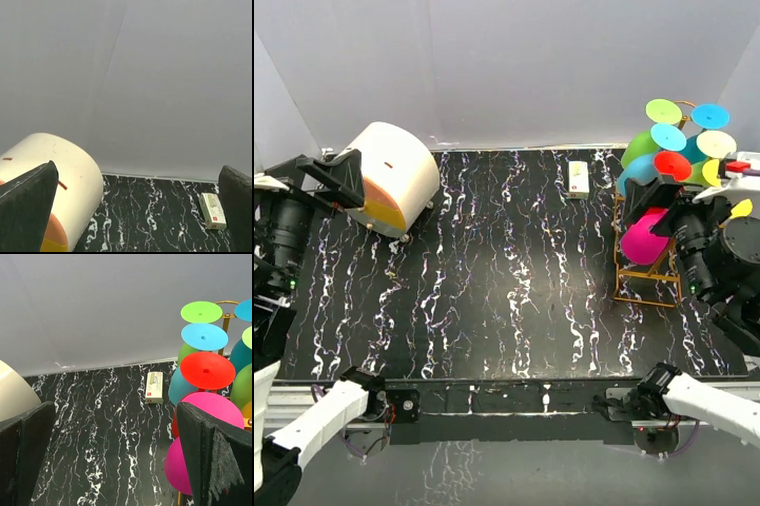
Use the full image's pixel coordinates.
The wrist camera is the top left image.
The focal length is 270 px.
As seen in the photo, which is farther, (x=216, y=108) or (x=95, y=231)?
(x=216, y=108)

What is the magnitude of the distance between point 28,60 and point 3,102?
0.455ft

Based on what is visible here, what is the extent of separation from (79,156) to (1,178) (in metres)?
0.156

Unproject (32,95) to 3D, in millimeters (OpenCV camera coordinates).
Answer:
(-244, -80, 728)

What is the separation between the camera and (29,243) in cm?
11.4

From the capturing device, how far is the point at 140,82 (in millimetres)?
748

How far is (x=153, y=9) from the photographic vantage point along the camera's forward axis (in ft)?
2.115

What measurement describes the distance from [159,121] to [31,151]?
1.369ft

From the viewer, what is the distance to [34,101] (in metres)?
0.740

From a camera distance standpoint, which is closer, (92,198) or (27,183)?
(27,183)

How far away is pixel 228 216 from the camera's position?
0.127 m

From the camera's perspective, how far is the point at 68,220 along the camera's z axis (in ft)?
1.527

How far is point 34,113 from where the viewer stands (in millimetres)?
759

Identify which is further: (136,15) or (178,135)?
(178,135)

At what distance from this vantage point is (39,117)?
768 millimetres

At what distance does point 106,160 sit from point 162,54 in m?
0.380

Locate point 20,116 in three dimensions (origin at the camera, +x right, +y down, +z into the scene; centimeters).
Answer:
(-28.7, -2.5, 75.9)
